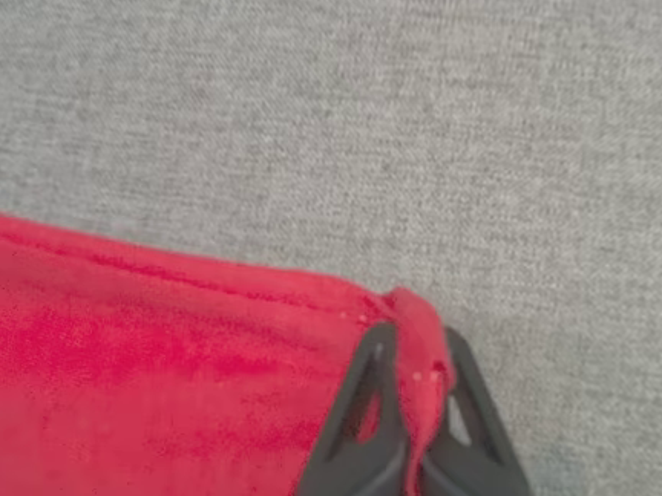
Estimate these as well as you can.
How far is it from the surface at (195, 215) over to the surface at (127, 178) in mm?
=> 18 mm.
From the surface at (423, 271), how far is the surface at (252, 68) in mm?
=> 58 mm.
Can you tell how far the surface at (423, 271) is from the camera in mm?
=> 143 mm.
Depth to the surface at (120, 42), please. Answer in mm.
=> 171 mm.
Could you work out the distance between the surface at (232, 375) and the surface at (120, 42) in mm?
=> 82 mm.
